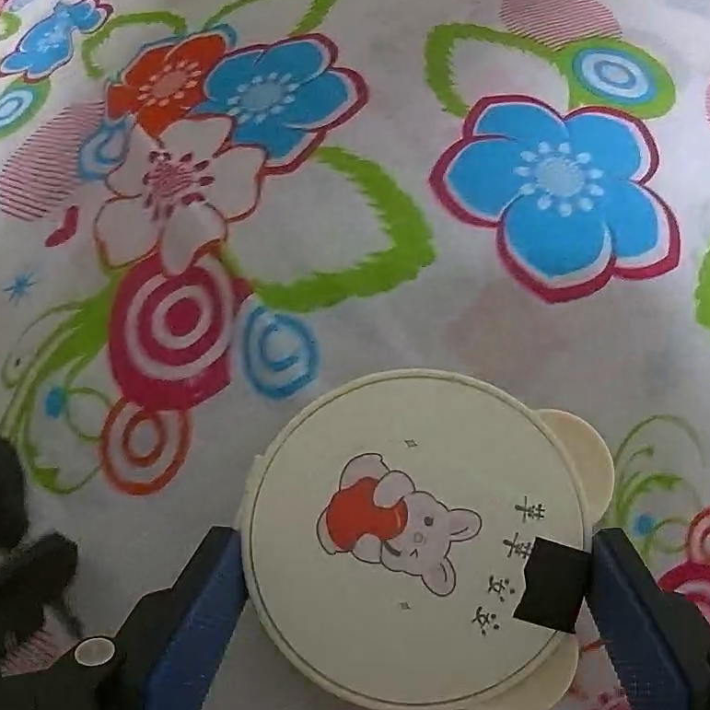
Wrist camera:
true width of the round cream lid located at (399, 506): 6.0 cm
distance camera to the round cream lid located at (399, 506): 11.5 cm
